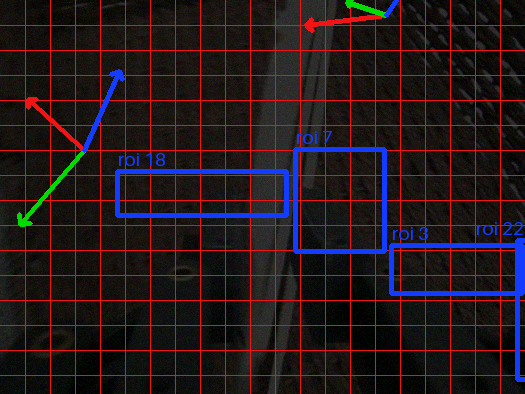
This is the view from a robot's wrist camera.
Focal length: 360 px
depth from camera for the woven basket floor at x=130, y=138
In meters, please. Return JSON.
{"answer_m": 0.213}
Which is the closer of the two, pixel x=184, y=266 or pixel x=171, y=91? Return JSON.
{"answer": "pixel x=184, y=266"}
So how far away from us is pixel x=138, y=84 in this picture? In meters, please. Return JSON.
{"answer_m": 0.228}
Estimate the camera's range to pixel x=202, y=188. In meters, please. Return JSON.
{"answer_m": 0.207}
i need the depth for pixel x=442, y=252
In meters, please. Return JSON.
{"answer_m": 0.210}
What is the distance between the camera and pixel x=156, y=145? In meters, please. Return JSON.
{"answer_m": 0.213}
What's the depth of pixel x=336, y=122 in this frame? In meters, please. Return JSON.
{"answer_m": 0.236}
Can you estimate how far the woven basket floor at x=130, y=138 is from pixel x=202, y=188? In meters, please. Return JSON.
{"answer_m": 0.056}
